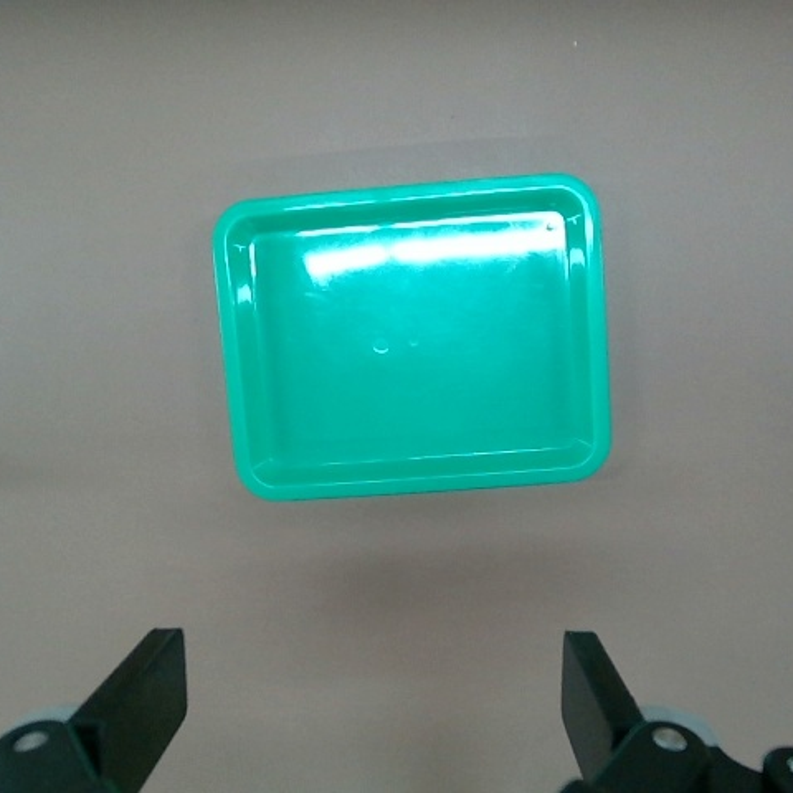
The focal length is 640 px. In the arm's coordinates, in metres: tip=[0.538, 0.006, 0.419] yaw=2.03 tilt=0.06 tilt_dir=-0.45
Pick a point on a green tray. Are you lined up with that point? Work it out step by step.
Green tray: pixel (413, 331)
Where the gripper would land: (428, 413)
Offset right in the picture ≈ -0.012 m
Offset up in the picture ≈ 0.075 m
Picture right, in the arm's axes = (cos(yaw), sin(yaw)) = (cos(2.03), sin(2.03)) = (-0.443, 0.896)
Picture up, in the arm's axes = (-sin(yaw), cos(yaw)) = (-0.896, -0.443)
Move = offset right · picture right + offset up · picture up = -0.012 · (-0.443, 0.896) + 0.075 · (-0.896, -0.443) = (-0.062, -0.044) m
New position = tip + move = (0.538, 0.006) + (-0.062, -0.044) = (0.476, -0.038) m
Distance to move = √((-0.062)² + (-0.044)²) = 0.076 m
Lined up (within 0.02 m)? 0.076 ≥ 0.02, so no
